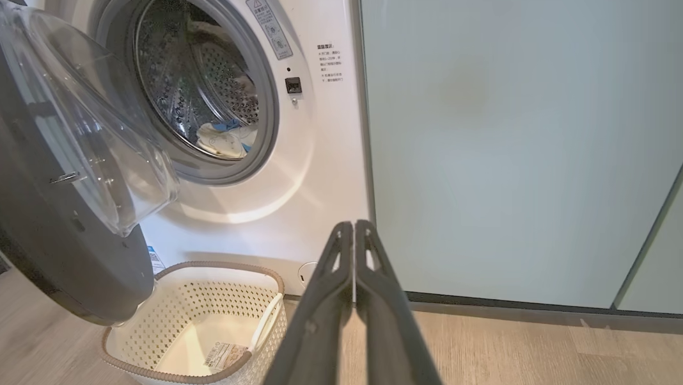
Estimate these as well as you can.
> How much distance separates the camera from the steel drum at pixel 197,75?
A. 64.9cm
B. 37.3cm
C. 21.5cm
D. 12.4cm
A
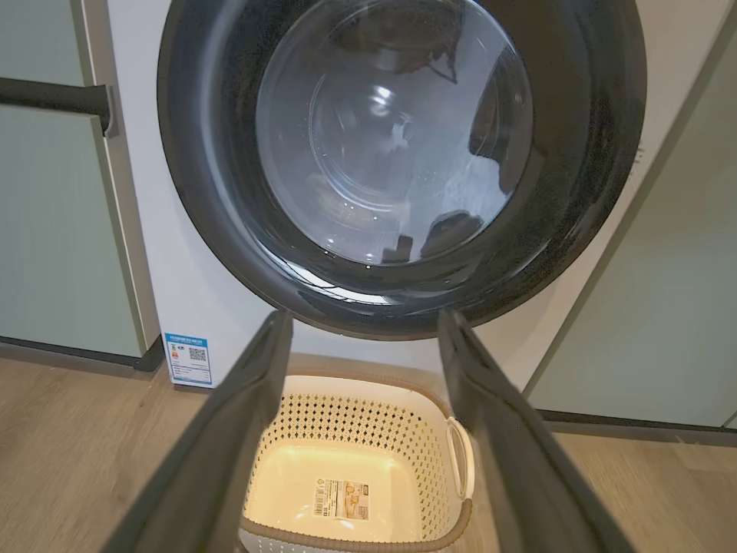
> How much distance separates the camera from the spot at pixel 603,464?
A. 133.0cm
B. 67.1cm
B
